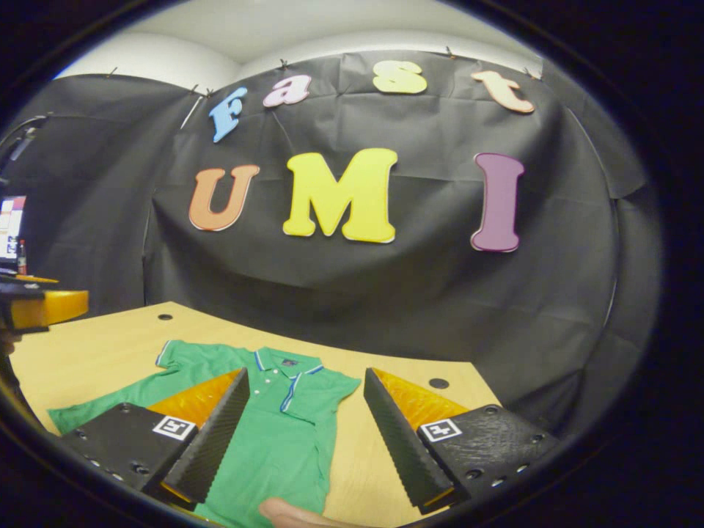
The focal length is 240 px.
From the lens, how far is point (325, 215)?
0.666 metres

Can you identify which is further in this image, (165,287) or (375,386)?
(165,287)

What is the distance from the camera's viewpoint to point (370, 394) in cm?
12.7

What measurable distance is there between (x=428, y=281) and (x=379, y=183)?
0.331 m

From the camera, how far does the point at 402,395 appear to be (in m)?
0.105

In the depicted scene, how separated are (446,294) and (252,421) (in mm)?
568

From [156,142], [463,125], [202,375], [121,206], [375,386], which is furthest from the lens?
[156,142]

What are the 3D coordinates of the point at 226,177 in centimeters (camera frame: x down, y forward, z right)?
(-38.4, 74.2, -46.4)

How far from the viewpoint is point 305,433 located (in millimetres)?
281

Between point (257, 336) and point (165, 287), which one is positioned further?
point (165, 287)

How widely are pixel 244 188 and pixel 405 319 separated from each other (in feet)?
2.377

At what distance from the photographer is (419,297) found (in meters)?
0.622

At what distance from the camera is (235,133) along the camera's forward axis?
2.500 ft

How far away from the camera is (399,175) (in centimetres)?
60.7

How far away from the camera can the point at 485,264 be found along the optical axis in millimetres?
562

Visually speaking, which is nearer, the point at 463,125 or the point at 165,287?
the point at 463,125

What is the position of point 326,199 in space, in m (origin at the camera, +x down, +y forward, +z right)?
(-0.218, 0.664, -0.070)

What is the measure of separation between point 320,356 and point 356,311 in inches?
7.05

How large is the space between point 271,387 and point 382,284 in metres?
0.409

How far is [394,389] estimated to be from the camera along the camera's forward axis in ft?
0.368

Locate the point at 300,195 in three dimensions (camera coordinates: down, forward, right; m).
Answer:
(-0.244, 0.687, -0.154)

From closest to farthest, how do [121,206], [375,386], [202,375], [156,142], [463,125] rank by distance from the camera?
[375,386] < [202,375] < [463,125] < [121,206] < [156,142]

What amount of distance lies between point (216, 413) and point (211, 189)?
0.925 meters
